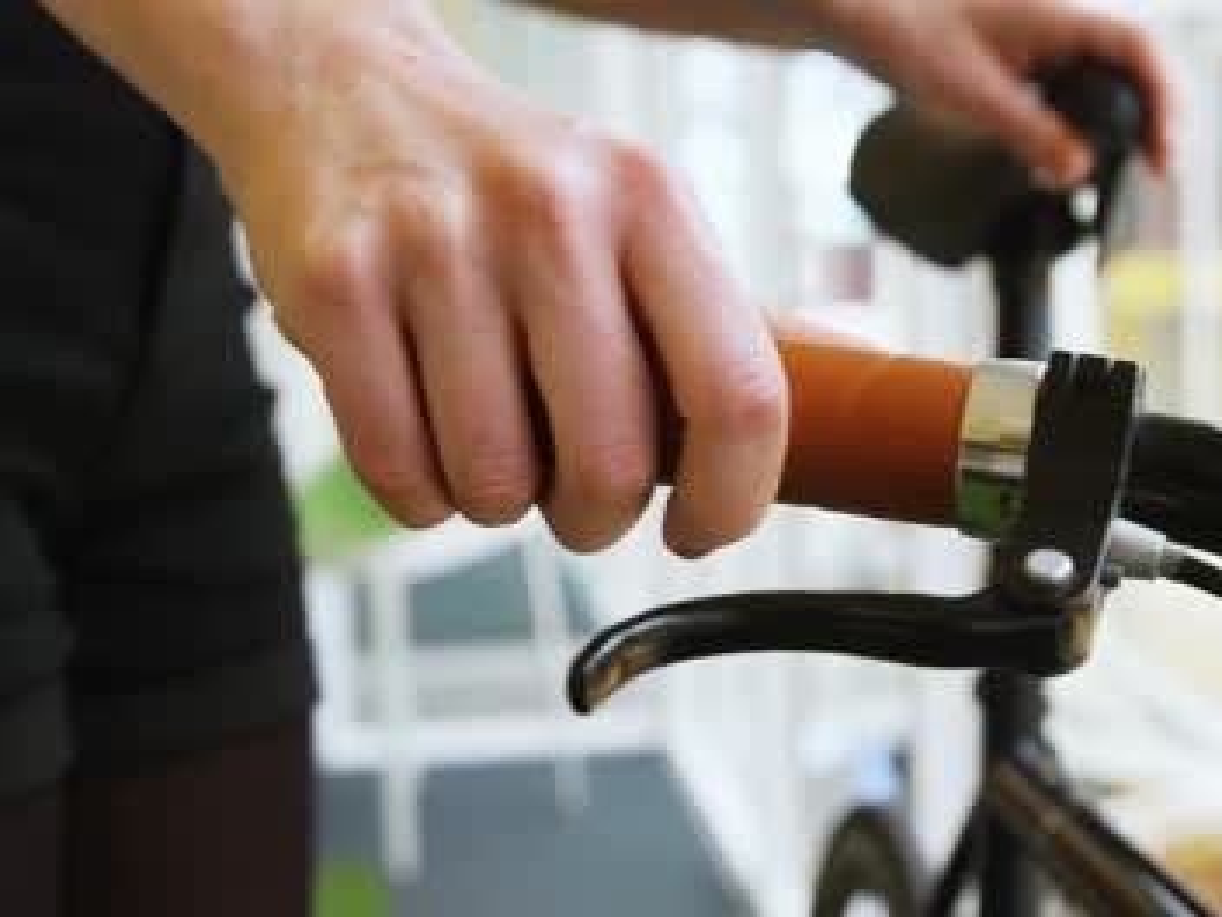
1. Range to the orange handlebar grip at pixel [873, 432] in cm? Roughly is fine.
57
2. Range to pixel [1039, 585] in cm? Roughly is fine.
55
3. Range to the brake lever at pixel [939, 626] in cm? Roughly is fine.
56
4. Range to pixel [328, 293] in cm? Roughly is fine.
54
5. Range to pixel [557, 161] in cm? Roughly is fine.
55
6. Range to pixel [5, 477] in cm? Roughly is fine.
83
